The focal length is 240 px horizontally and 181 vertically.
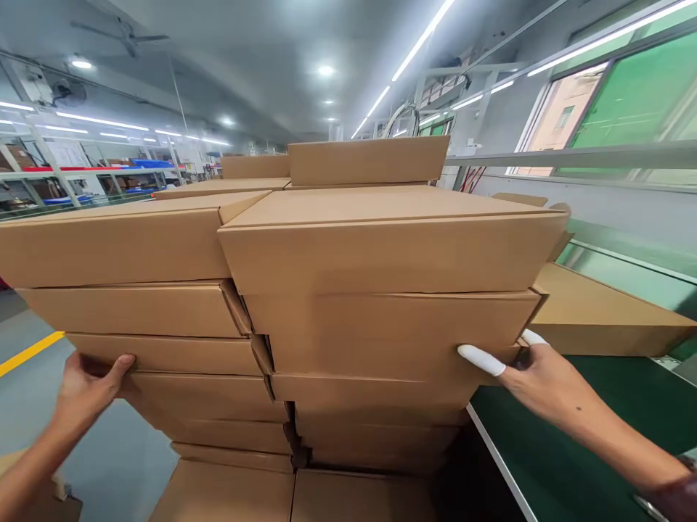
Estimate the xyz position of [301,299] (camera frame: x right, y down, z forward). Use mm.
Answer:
(-55, 58, 271)

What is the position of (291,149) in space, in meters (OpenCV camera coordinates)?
(-0.112, -0.284, 0.446)

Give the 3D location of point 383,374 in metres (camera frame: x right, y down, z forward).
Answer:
(0.046, 0.212, 0.360)

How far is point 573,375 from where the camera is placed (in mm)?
290

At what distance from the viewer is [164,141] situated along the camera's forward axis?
3082 millimetres

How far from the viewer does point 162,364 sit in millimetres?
324

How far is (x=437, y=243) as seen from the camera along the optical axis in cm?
23.1

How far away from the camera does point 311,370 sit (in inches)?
14.01

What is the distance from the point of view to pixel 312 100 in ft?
25.063

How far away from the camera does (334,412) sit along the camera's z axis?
0.426 metres

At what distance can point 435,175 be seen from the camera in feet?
1.698

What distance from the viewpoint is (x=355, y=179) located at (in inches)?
19.45
